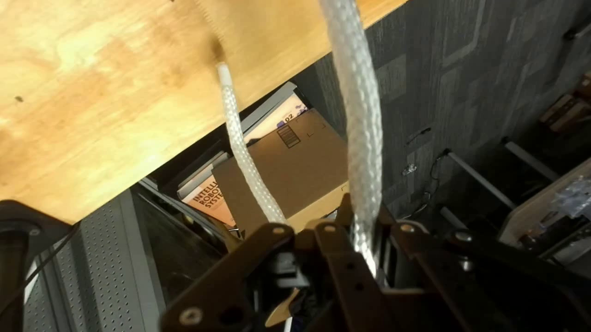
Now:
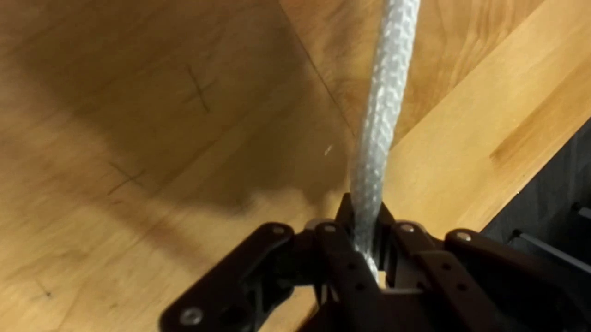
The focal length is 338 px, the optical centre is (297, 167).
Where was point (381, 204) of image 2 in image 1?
on the gripper
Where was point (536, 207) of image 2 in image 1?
[470, 133]
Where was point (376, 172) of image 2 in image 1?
moved
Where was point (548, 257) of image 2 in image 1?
[469, 180]
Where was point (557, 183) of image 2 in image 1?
[496, 115]
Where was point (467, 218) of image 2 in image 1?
[316, 37]
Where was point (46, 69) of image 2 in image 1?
out of view
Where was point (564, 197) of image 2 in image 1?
[498, 129]
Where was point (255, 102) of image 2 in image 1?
out of view
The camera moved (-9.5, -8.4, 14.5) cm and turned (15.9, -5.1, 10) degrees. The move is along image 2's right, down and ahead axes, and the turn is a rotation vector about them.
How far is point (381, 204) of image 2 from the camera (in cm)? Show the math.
Match in image 1: it moves with the camera, so can't triangulate
Estimated depth ~ 15.2 cm
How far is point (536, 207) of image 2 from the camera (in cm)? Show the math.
Match in image 1: (470, 133)
Lens distortion: small
Without the rotation = (470, 133) rotated by (-15.9, 5.1, -10) degrees = (509, 194)
Parallax in x = 509 - 536 = -27 px
Pixels from centre = 509 - 297 = 212 px
Depth = (focal length * move right - pixels from centre * move ahead) / parallax = (338 * (-9.5) - 212 * 14.5) / (-27) = (-3211 - 3074) / (-27) = -6285 / (-27) = 232.8 cm
